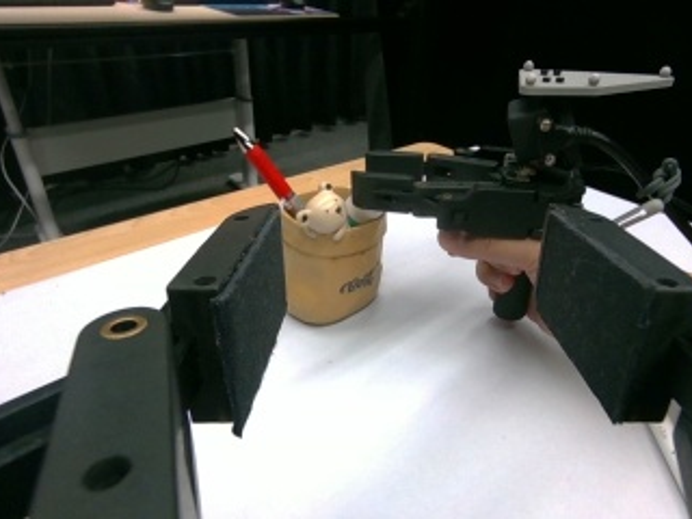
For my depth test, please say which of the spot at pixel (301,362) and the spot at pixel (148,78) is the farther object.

The spot at pixel (148,78)

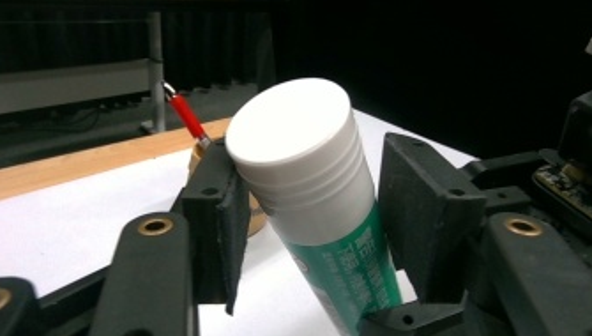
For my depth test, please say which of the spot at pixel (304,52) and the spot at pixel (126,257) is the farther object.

The spot at pixel (304,52)

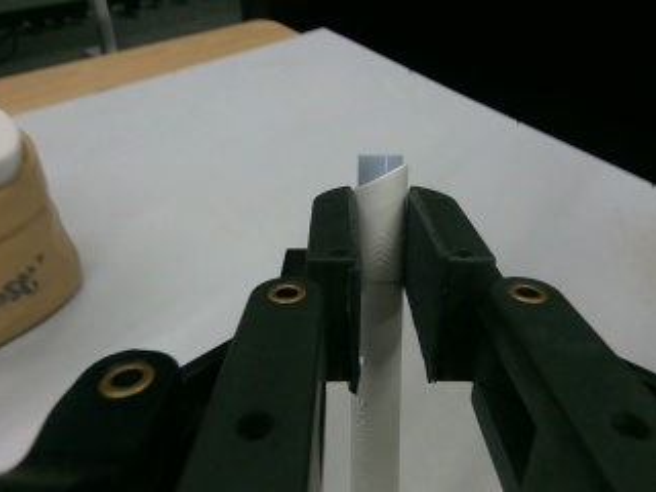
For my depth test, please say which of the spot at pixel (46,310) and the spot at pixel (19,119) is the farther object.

The spot at pixel (19,119)

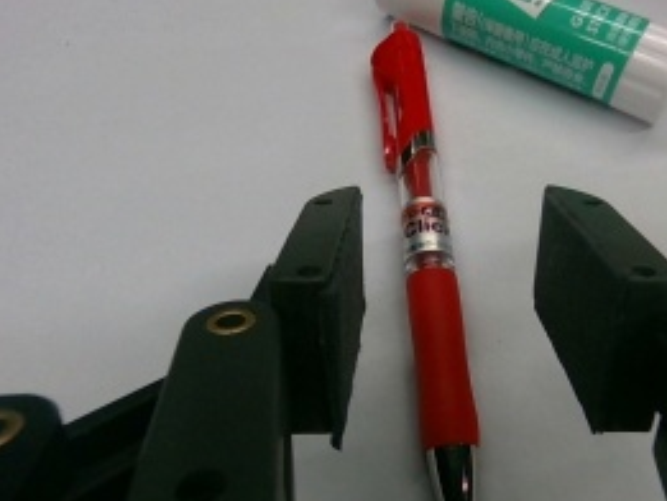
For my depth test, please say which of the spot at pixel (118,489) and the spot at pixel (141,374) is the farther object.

The spot at pixel (141,374)

